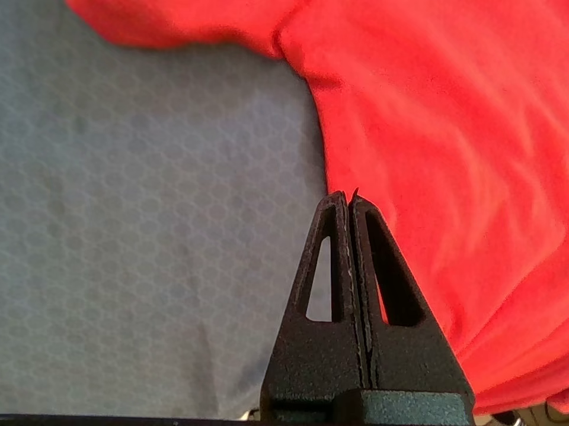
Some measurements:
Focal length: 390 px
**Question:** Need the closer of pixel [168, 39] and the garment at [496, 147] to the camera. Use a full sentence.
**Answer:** Checking pixel [168, 39] against the garment at [496, 147], the one with less depth is pixel [168, 39].

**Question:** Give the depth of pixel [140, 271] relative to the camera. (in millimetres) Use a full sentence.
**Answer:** Along the camera's viewing axis, pixel [140, 271] is 169mm out.

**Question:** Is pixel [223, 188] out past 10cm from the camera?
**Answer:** yes

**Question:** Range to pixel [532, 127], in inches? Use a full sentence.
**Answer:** The camera sees pixel [532, 127] at a depth of 7.7in.

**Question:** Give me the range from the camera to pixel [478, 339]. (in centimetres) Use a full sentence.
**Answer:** Relative to the camera, pixel [478, 339] sits at a depth of 22.2cm.

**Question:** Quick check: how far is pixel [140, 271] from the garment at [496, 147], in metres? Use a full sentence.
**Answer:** The distance of pixel [140, 271] from the garment at [496, 147] is about 0.184m.

